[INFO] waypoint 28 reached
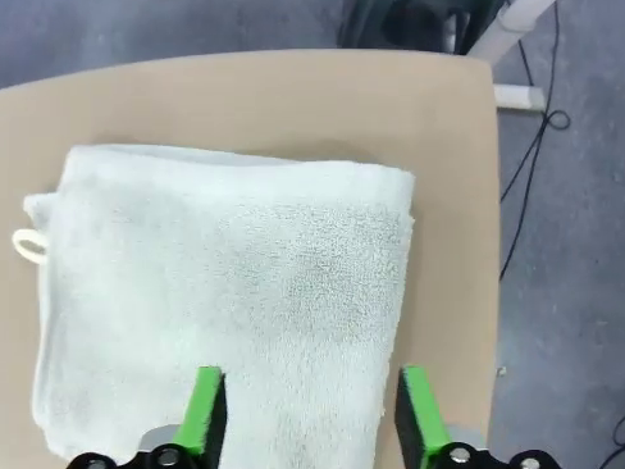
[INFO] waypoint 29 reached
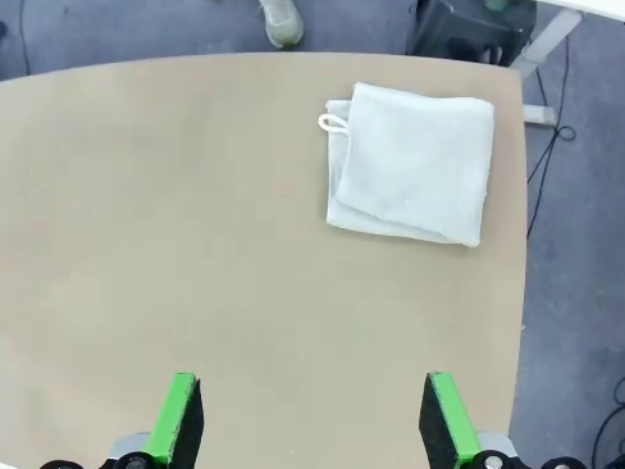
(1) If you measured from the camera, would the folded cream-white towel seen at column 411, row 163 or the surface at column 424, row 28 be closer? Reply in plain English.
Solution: The folded cream-white towel seen at column 411, row 163 is the nearer one.
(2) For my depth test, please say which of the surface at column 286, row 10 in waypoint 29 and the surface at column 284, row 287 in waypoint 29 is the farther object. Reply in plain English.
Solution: The surface at column 286, row 10 in waypoint 29 is deeper.
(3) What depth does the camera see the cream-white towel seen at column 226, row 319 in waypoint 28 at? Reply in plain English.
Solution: The camera is 7.8 inches from the cream-white towel seen at column 226, row 319 in waypoint 28.
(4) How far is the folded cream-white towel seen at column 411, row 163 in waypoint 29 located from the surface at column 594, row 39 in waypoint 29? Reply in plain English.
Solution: Somewhere around 58.5 inches.
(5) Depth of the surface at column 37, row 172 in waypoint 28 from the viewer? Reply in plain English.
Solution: Maybe 9.1 inches.
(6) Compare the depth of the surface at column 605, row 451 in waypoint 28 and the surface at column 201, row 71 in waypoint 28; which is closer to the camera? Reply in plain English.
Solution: That would be the surface at column 201, row 71 in waypoint 28.
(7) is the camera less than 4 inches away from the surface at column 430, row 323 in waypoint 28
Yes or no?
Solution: No
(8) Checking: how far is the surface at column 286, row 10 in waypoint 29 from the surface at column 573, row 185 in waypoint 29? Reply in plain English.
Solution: Estimated: 43.1 inches.
